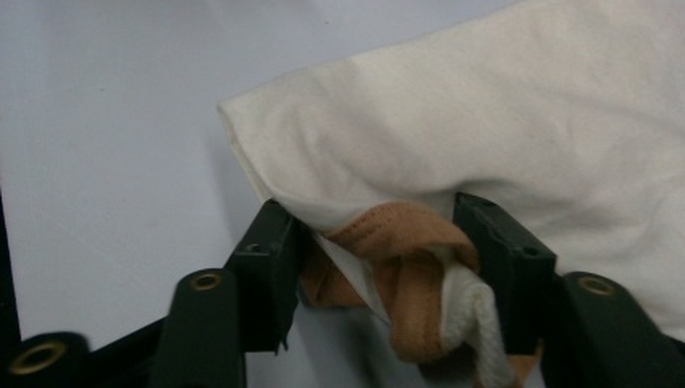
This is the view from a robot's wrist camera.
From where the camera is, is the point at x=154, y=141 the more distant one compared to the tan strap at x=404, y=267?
Yes
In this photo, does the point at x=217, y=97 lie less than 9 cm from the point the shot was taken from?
No
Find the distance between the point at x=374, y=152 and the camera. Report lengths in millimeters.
99 mm
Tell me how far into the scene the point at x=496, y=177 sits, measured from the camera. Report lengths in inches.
3.8 in
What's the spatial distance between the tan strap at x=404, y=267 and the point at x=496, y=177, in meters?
0.039 m
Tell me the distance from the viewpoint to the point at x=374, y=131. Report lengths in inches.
4.0 in
